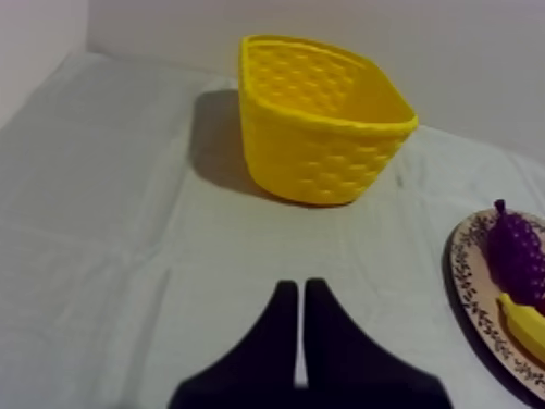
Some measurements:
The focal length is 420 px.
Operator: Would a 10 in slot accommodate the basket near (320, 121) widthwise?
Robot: Yes
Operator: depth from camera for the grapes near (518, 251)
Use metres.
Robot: About 0.415 m
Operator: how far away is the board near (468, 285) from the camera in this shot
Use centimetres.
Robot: About 40.6 cm
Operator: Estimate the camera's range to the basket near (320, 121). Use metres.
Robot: About 0.375 m
